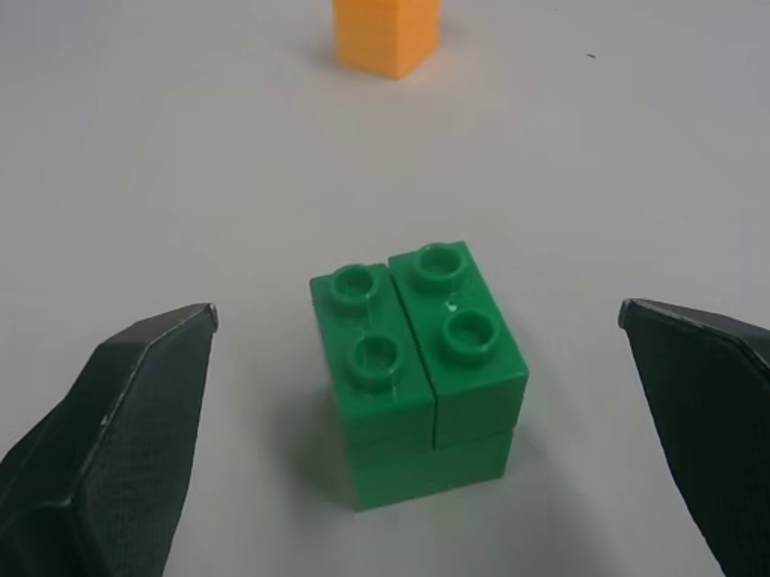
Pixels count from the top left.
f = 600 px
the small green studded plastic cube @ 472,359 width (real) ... 15 mm
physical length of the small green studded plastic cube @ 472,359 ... 35 mm
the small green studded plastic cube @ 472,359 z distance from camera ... 94 mm
